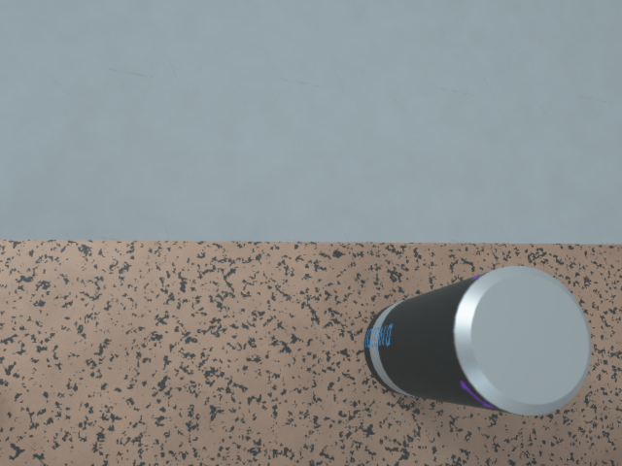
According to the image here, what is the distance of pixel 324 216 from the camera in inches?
45.10

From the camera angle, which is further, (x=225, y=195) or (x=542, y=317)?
(x=225, y=195)

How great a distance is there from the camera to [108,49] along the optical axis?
1153 millimetres

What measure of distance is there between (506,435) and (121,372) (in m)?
0.22

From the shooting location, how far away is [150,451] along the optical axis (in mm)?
284

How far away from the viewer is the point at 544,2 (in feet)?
4.51

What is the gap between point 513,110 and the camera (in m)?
1.28

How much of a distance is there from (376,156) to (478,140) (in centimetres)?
25.2

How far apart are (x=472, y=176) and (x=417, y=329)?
106.2cm

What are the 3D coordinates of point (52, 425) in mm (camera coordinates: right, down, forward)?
(-133, 100, 280)

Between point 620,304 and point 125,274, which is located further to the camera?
point 620,304

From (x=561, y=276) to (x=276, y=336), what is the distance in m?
0.19

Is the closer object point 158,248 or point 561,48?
point 158,248

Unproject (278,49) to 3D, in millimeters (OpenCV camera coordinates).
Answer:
(-73, -413, 1220)

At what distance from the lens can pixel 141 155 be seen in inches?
43.77

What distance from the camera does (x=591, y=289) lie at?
34.8 centimetres

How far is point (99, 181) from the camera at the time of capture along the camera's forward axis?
1.09 m
